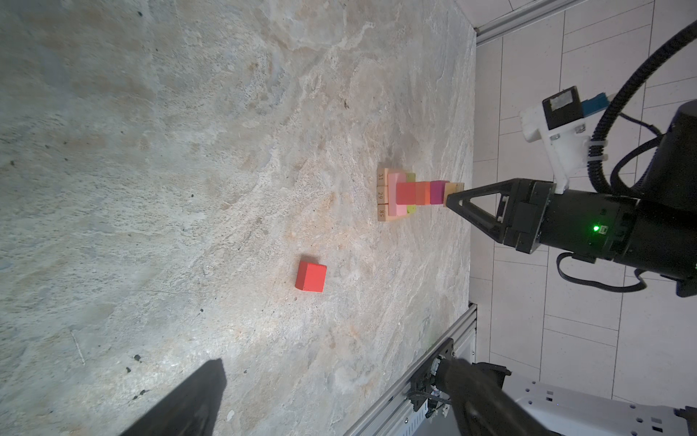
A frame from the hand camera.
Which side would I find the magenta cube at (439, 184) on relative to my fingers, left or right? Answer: Right
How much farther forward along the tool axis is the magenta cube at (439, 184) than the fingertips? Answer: 289 millimeters
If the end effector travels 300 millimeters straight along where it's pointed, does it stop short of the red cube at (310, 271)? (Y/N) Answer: N
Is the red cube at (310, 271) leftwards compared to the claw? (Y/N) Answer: Y
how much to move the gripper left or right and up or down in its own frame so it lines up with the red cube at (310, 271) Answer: Left 26 millimeters, then down 73 millimeters
